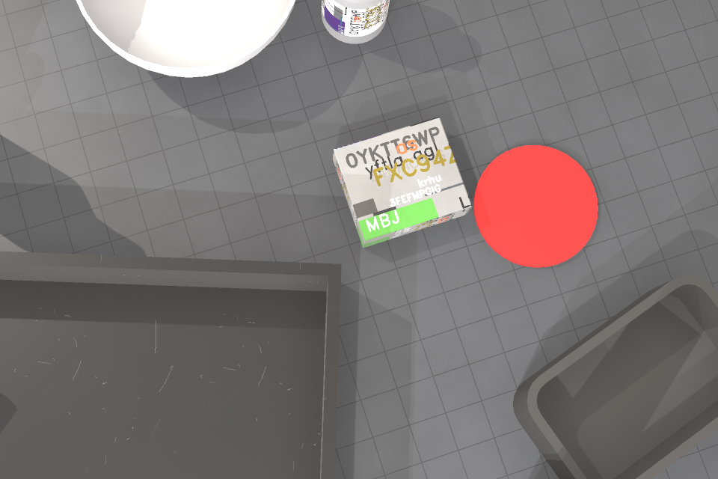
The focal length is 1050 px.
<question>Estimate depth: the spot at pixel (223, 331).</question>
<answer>Approximately 78.7 centimetres.</answer>
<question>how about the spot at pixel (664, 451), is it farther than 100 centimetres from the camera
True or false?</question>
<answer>False.</answer>
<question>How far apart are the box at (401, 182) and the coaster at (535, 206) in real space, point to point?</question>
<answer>Approximately 11.0 centimetres.</answer>
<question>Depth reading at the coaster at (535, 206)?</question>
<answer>Approximately 81.7 centimetres.</answer>
